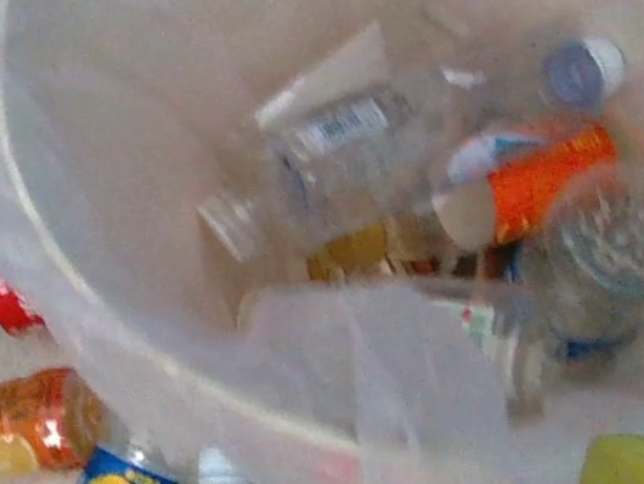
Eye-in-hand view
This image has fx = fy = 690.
Q: distance between the spot at pixel <54, 58> and the spot at pixel <290, 313>, in centimeters? Number only. 11.5
Tell me the distance from the viewpoint to the spot at pixel <390, 350>. (in centimeters) Number only. 15.2
How far are the spot at pixel <253, 142> and the spot at pixel <278, 303> from each other, in centimeters? Number only. 19.5
Which has more distance from the camera: the spot at pixel <192, 327> or the spot at pixel <253, 142>? spot at pixel <253, 142>
Guess how far the spot at pixel <130, 381> is from the lens. (in centimeters) Number only. 15.4
